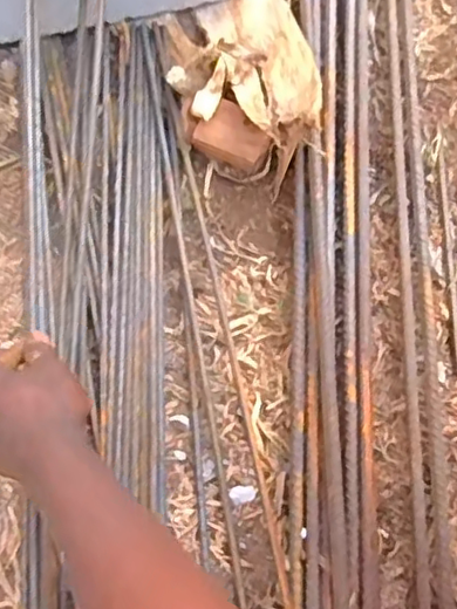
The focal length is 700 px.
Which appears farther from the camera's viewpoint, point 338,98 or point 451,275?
point 338,98

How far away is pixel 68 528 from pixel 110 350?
1.124ft

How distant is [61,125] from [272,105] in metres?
0.25

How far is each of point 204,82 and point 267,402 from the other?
0.36m

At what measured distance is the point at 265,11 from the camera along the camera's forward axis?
0.86 meters

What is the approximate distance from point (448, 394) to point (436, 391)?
12mm

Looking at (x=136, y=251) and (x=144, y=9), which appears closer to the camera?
(x=136, y=251)

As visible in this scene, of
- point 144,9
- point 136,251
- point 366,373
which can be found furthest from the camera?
point 144,9

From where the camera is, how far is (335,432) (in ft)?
2.14

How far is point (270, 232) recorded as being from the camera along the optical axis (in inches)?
31.10

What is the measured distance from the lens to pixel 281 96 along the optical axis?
76.2 cm

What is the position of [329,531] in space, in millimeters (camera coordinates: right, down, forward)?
(91, 204, 612)

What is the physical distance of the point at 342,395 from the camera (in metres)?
0.67

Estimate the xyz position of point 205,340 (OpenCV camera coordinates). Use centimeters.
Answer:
(-2.3, 3.9, 73.4)

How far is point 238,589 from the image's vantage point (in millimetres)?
634

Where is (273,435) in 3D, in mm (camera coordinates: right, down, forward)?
(45, 130, 686)

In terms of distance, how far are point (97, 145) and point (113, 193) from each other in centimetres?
7.0

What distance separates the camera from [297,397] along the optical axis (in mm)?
682

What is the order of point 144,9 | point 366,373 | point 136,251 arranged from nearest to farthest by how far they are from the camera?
point 366,373, point 136,251, point 144,9

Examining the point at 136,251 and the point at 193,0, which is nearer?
the point at 136,251

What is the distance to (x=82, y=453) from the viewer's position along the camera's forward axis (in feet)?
1.44

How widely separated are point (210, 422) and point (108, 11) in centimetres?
50.7

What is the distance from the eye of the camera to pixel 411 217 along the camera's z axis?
0.77 metres
